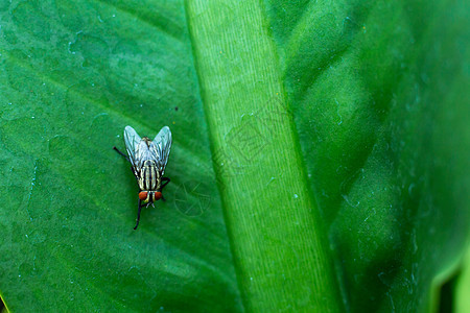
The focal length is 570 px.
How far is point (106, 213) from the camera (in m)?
0.07
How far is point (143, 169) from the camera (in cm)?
8.2
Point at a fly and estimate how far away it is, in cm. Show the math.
Pixel: (147, 164)
Edges: (136, 229), (146, 137)
Apparent size = √((146 - 136)² + (229 - 137)²) = 93 px
Actual size ≈ 1.3 cm
Distance = focal length · actual size / apparent size = 570 · 1.3 / 93 = 8.0 cm
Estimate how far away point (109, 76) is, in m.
0.07
